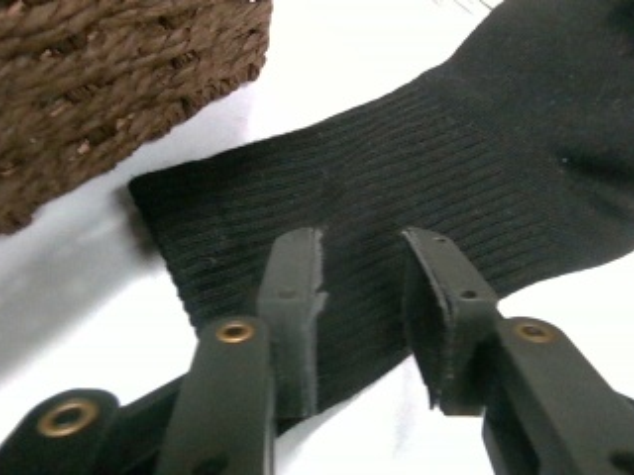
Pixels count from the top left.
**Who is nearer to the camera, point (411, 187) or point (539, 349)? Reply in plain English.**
In the depth comparison of point (411, 187) and point (539, 349), the closer one is point (539, 349).

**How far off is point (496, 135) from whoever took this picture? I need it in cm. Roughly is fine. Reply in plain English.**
The range from the camera to point (496, 135) is 13 centimetres.

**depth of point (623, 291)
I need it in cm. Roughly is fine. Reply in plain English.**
Point (623, 291) appears at a camera distance of 13 centimetres.

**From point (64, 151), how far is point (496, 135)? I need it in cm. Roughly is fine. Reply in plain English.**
A string stretched from point (64, 151) to point (496, 135) would measure 11 centimetres.

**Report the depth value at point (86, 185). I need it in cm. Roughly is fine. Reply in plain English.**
The camera is separated from point (86, 185) by 11 centimetres.

